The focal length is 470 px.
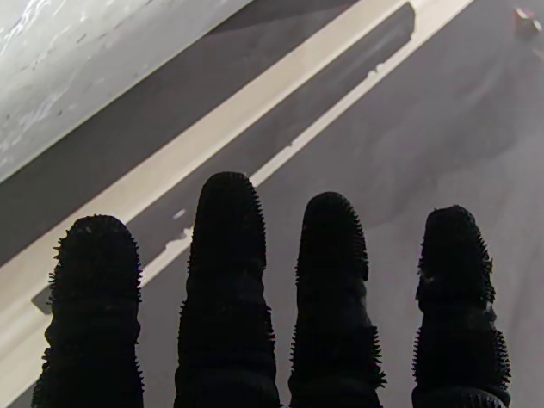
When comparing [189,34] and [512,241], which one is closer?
[189,34]

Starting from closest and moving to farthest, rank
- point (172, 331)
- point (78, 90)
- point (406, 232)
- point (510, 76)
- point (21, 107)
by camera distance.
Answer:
1. point (21, 107)
2. point (78, 90)
3. point (172, 331)
4. point (406, 232)
5. point (510, 76)

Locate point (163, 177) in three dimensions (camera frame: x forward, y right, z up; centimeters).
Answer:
(53.4, -11.5, 2.9)

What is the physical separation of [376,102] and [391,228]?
0.174m

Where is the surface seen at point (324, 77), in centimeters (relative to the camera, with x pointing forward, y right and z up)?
(61.1, 7.0, 16.6)

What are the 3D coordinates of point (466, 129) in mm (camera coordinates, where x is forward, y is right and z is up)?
(662, 287, 110)

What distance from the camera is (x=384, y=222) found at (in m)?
0.610

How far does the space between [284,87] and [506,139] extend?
0.355 m

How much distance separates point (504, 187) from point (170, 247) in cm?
48.0

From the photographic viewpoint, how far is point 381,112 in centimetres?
62.9

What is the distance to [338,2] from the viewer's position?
63.0cm

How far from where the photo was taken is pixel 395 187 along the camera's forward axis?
24.47 inches

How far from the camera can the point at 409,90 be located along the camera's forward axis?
2.117ft

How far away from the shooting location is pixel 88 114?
49.4 cm

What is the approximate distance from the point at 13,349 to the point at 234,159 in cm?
28.2

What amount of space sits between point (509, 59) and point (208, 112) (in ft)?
1.586

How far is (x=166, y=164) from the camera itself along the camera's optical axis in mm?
537

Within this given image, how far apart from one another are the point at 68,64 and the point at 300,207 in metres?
0.302

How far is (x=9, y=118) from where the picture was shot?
1.250 feet

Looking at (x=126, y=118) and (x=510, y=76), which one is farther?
(x=510, y=76)

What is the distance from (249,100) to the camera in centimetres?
57.7

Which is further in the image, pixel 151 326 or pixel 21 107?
pixel 151 326

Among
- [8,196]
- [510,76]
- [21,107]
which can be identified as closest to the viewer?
[21,107]
